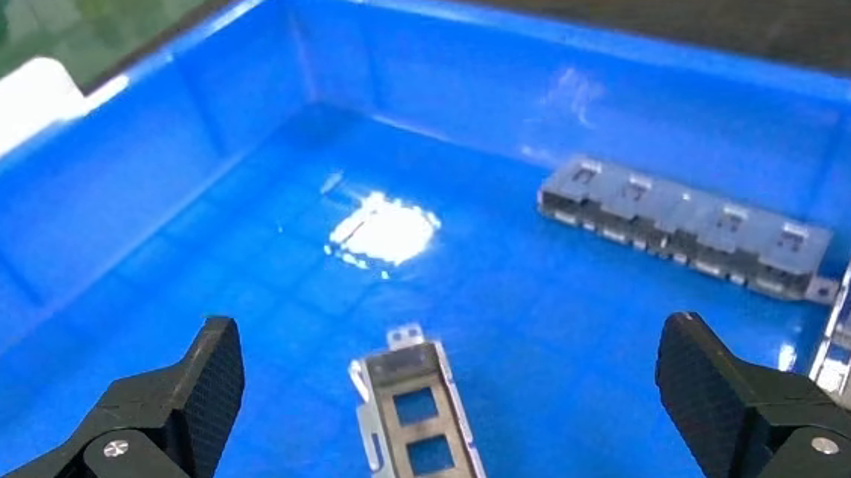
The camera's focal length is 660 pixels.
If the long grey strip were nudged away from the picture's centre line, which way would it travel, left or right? right
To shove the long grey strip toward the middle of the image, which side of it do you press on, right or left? right
